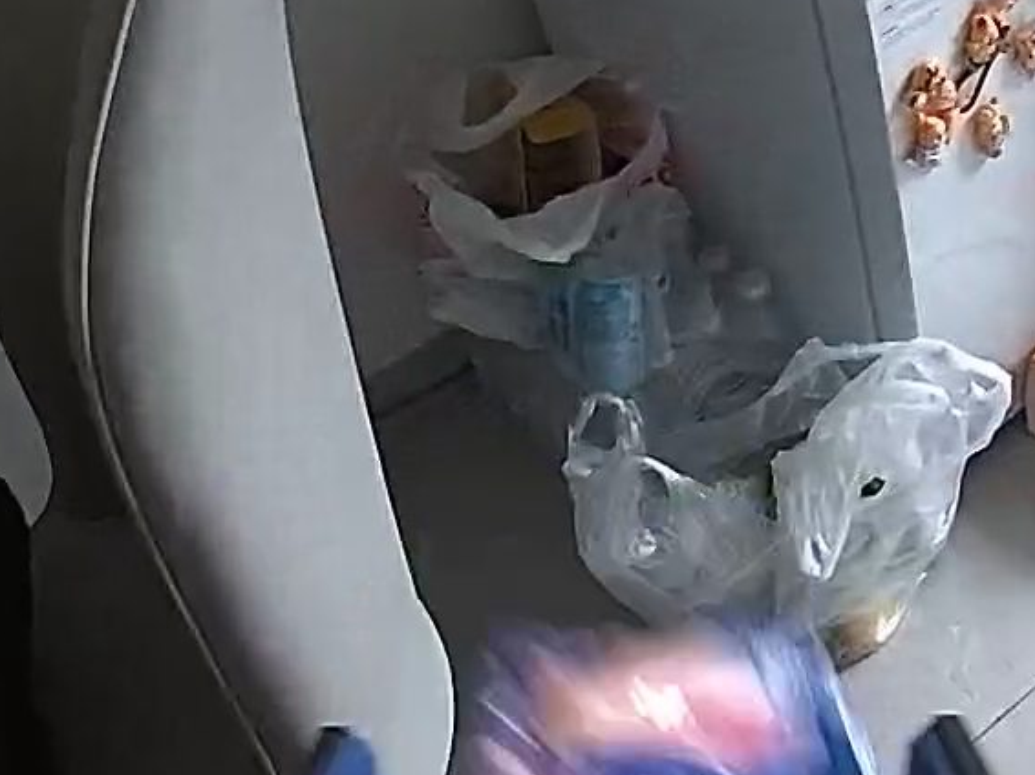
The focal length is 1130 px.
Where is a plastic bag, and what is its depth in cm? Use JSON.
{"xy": [812, 503], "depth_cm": 89.8}
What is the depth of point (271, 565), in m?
0.40
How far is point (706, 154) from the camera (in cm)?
107.0
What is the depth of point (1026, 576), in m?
1.03
